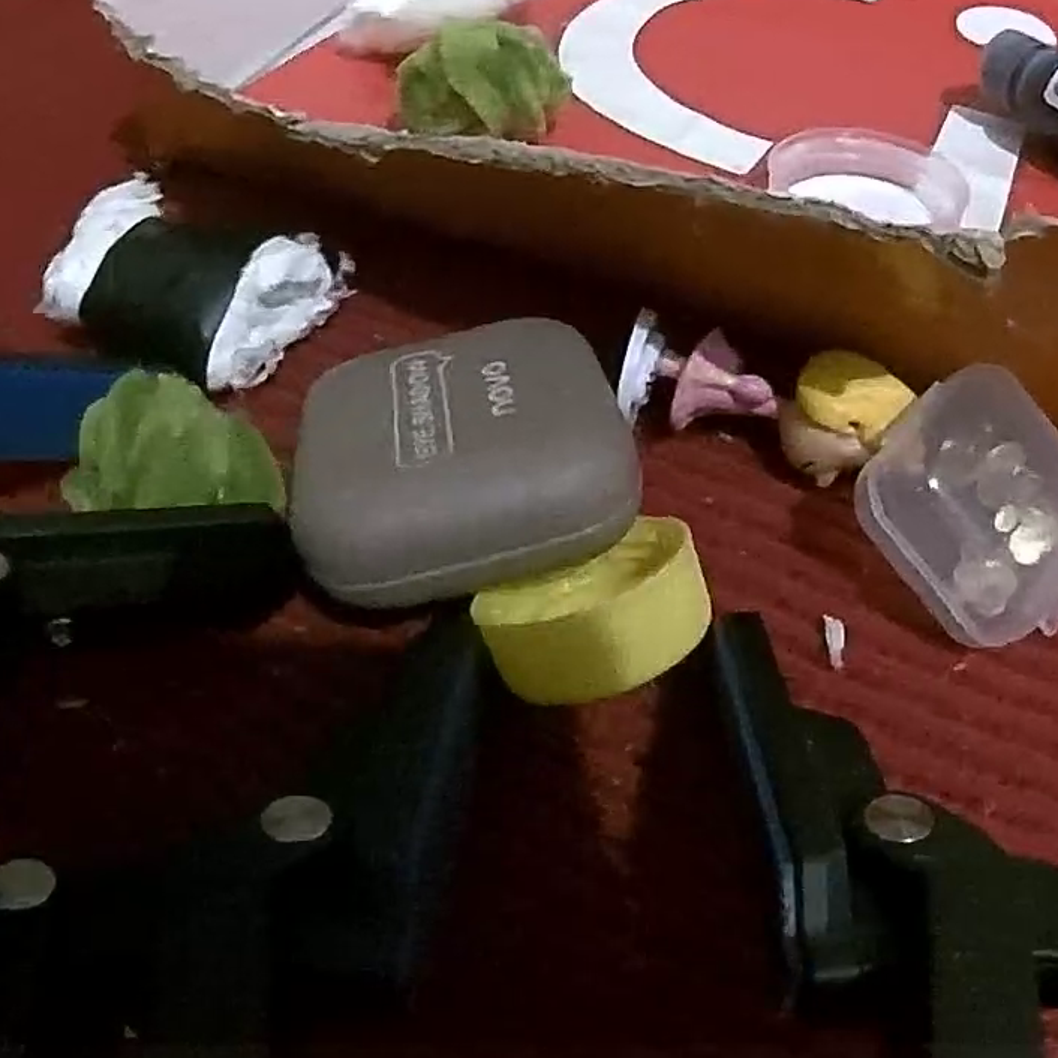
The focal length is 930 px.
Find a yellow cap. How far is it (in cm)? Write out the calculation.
Position in the image: (598, 613)
Edges: (497, 669), (701, 571)
Span in the image = √((701 - 497)² + (669 - 571)²) = 226 px
Physical span ≈ 2.8 cm
Distance from the camera = focal length · physical span / span in the image = 930 · 2.8 / 226 = 11.5 cm
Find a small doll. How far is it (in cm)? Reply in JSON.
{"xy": [786, 391], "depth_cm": 14.4}
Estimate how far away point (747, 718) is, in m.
0.10
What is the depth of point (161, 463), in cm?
12.9
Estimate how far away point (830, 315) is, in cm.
13.4
